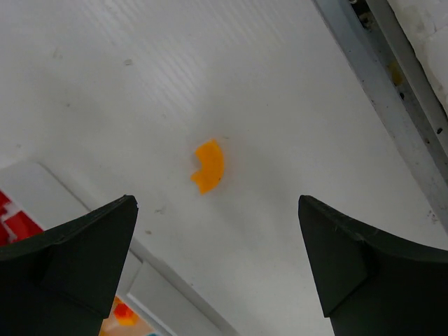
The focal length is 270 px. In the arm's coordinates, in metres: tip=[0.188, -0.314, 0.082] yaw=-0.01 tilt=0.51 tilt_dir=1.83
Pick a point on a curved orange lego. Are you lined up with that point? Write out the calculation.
Curved orange lego: at (208, 153)
Where the gripper would land: (230, 161)
Error right in the image ≈ -0.015 m
Error up in the image ≈ 0.007 m
Image right, in the arm's axes = (cos(yaw), sin(yaw)) = (cos(-0.01), sin(-0.01)) = (1.000, -0.010)
Image up, in the arm's axes = (-sin(yaw), cos(yaw)) = (0.010, 1.000)
Move = error right × image right + error up × image up = -0.015 × (1.000, -0.010) + 0.007 × (0.010, 1.000) = (-0.015, 0.007) m
Target = tip + move = (0.188, -0.314) + (-0.015, 0.007) = (0.173, -0.307) m
Distance to move = √((-0.015)² + 0.007²) = 0.017 m
Lined up (within 0.02 m)? 0.017 < 0.02, so yes
